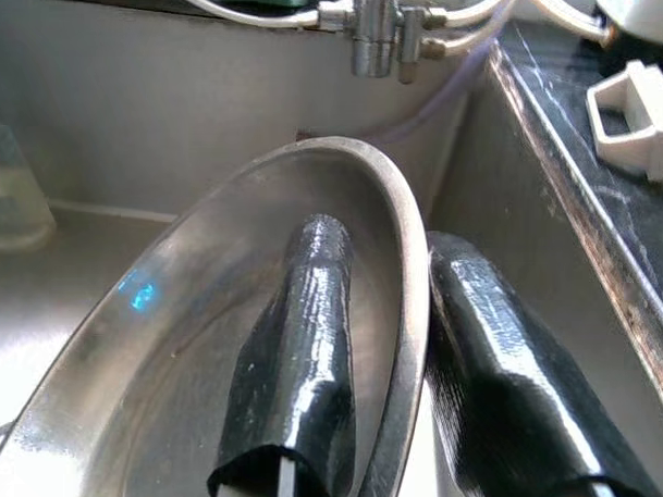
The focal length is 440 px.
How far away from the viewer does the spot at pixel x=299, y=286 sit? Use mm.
72mm
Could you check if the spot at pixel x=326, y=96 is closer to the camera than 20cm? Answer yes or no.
no
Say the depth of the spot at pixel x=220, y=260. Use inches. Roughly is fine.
8in
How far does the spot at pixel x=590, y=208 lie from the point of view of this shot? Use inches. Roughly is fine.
7in
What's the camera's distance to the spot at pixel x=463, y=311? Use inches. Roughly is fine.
3in
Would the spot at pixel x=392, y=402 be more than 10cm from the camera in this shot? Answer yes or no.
no
